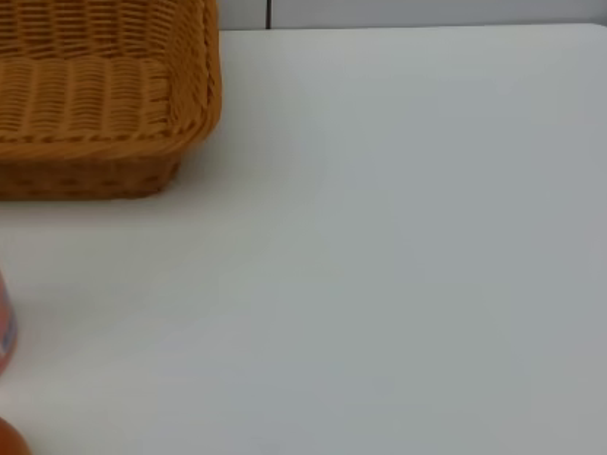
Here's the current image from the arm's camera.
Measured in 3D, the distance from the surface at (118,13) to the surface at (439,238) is 28.0 centimetres.
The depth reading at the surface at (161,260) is 50.9 centimetres.
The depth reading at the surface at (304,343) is 47.2 centimetres.
